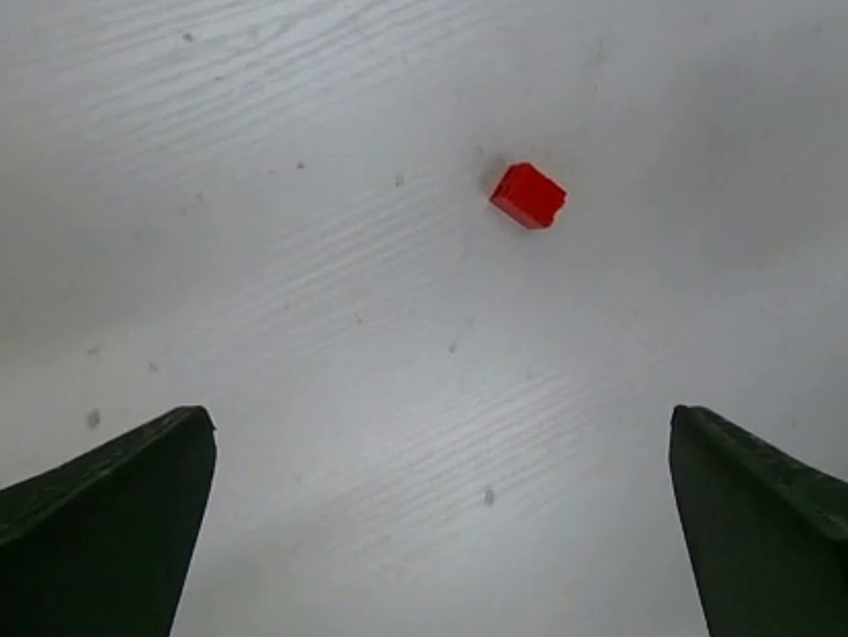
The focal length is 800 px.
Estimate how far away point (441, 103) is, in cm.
28.5
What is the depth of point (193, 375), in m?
0.265
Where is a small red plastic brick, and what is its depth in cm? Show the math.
Pixel: (527, 193)
Opposite edges: (502, 176), (554, 216)
Span in pixels = sqrt((554 - 502)^2 + (216 - 176)^2) = 66 px
True span ≈ 2.4 cm
Depth = focal length * true span / span in pixels = 800 * 2.4 / 66 = 29.1 cm
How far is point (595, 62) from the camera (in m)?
0.305
